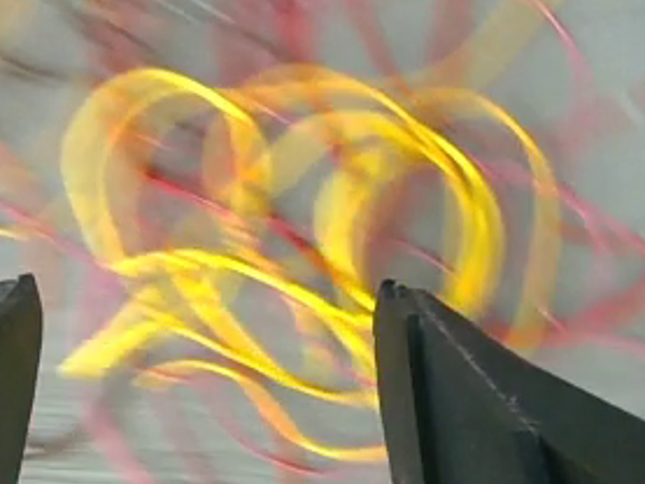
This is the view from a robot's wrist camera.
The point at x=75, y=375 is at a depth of 0.335 m.
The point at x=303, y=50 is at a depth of 0.304 m.
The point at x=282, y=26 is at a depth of 0.307 m.
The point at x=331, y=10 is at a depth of 0.302 m.
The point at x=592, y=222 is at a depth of 0.269 m.
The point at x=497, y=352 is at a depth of 0.114 m.
